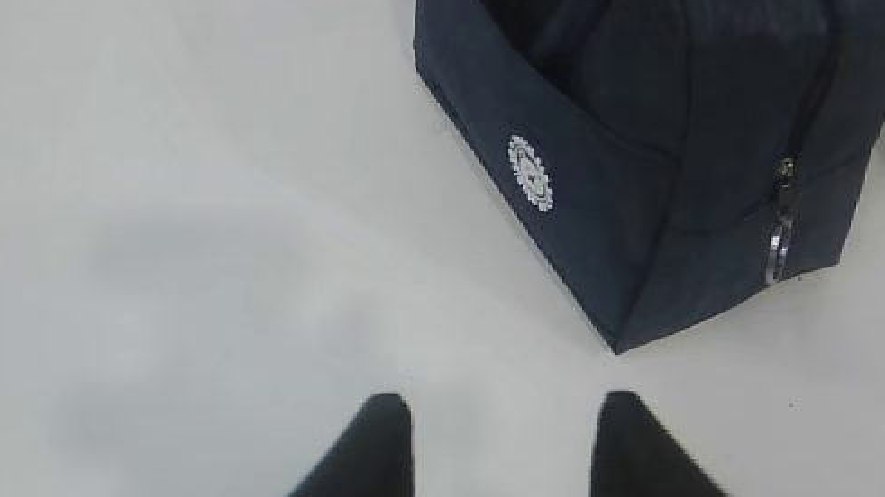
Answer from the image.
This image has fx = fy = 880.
- Find: distance between gripper tips and the dark navy fabric lunch bag @ (671, 8). No need to be exact.
- It's 7 in.
